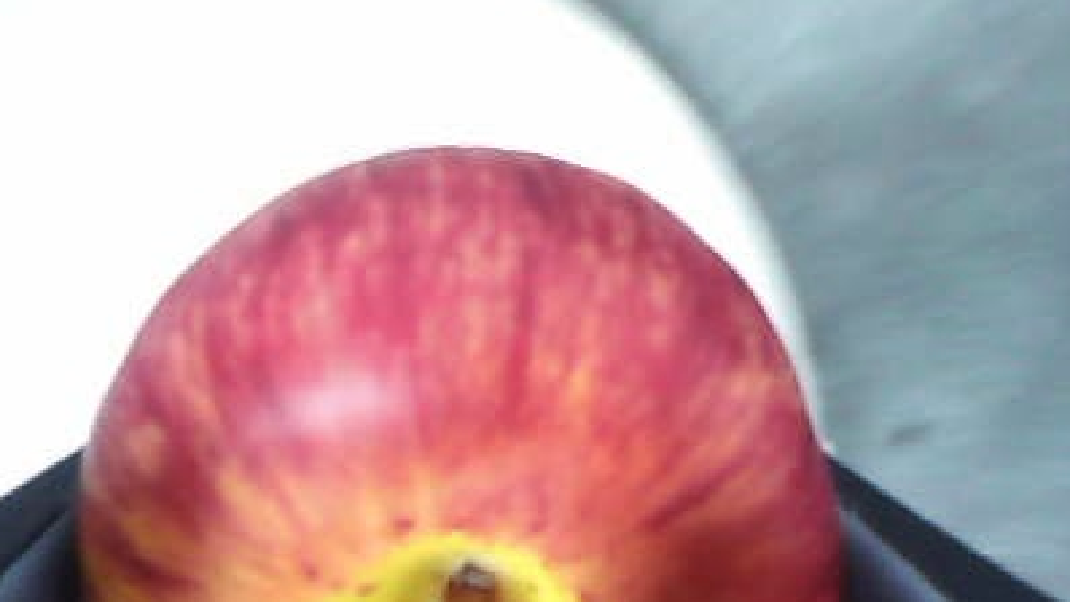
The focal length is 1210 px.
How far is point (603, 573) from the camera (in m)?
0.091
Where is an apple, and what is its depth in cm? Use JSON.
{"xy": [461, 487], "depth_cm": 8.8}
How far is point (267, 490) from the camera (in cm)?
8.8
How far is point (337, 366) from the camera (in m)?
0.088
